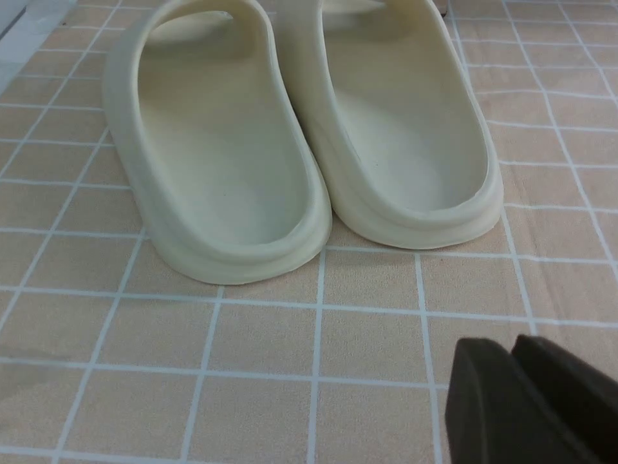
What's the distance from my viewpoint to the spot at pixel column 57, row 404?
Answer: about 0.234 metres
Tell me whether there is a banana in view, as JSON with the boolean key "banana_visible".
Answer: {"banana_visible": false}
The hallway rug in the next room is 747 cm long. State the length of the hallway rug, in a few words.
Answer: 747 cm
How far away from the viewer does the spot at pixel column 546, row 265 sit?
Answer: about 0.297 metres
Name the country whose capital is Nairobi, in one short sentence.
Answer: Nairobi is the capital of Kenya.
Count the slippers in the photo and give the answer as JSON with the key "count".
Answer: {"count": 2}
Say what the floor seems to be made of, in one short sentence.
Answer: The floor seems to be made of ceramic tiles.
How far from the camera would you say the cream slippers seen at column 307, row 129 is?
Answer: about 0.341 metres
